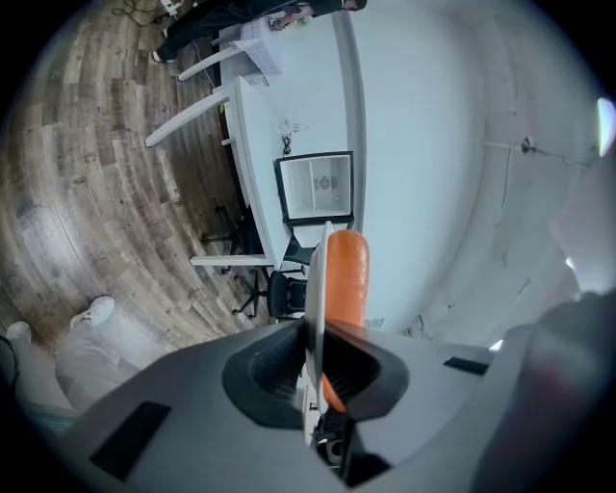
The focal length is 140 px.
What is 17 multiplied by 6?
17 multiplied by 6 is 102.
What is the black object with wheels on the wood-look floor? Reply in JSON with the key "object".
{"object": "office chair"}
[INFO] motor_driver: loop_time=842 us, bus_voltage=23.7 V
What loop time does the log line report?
842 us
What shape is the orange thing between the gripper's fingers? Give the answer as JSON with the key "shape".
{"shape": "long with a rounded end"}
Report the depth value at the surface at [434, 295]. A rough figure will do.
7 ft.
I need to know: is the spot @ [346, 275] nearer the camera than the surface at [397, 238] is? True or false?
True.
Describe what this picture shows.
A fisheye view, turned on its side, shows a gripper with black fingertips holding a long orange object in a room with white walls, a white table and a wood-look floor.
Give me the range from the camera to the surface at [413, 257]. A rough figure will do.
6 ft.
